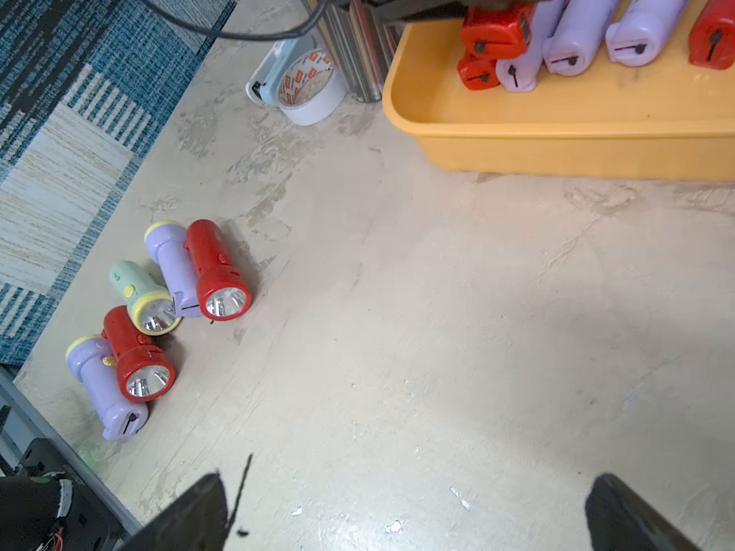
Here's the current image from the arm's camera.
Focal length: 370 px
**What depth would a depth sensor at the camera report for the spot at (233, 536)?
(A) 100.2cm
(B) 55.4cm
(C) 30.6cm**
C

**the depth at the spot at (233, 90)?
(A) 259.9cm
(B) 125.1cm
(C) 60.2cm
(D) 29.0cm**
C

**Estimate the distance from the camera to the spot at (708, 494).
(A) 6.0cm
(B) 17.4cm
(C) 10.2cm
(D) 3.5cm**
B

